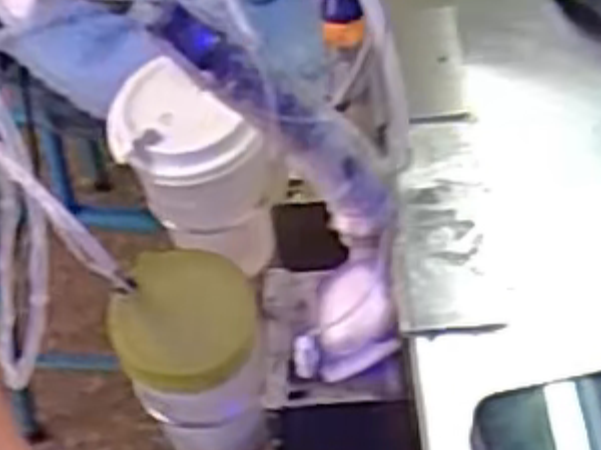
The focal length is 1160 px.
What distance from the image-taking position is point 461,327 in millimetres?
536

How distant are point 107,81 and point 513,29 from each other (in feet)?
1.10

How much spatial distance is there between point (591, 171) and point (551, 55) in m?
0.10

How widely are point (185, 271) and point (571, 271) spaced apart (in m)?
0.20

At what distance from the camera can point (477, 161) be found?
60.8cm

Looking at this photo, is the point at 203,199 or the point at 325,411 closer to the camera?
the point at 325,411

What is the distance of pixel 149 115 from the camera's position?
66.8 centimetres

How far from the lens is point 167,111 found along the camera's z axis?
66.7 centimetres

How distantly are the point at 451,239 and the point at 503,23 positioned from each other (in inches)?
6.67

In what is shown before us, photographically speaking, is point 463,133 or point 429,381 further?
point 463,133

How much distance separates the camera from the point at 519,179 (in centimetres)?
59.2

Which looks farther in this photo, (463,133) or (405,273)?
(463,133)

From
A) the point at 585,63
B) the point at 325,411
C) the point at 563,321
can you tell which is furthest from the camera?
the point at 585,63

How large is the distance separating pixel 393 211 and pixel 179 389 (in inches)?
5.59

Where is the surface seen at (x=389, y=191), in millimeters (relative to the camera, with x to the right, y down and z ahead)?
(44, -17, 577)

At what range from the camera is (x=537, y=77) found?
64.2cm

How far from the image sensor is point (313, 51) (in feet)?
3.00

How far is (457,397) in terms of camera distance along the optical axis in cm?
54.4

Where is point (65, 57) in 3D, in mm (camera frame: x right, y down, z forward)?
(-175, -125, 873)

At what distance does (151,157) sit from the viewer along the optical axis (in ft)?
2.18

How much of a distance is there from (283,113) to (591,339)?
6.91 inches

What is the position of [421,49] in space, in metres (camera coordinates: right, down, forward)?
(0.071, -0.103, 0.686)

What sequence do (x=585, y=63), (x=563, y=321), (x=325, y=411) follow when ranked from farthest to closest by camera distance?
1. (x=585, y=63)
2. (x=325, y=411)
3. (x=563, y=321)
